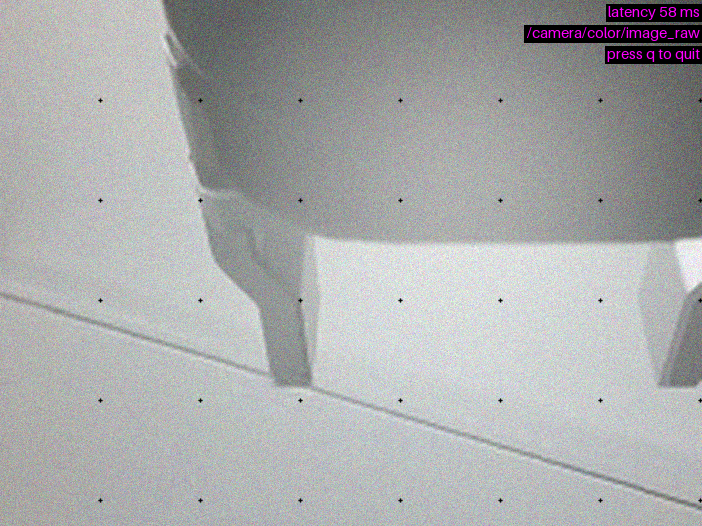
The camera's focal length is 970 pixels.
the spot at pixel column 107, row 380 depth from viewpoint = 1.30 meters
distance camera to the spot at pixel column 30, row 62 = 1.67 meters
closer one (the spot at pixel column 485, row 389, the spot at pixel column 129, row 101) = the spot at pixel column 485, row 389
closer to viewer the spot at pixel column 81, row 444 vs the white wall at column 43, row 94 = the spot at pixel column 81, row 444
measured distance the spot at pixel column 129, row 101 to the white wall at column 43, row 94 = 0.16 meters
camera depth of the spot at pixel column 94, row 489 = 1.30 meters
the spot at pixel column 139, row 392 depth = 1.29 meters
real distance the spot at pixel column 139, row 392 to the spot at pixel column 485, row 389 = 0.48 meters
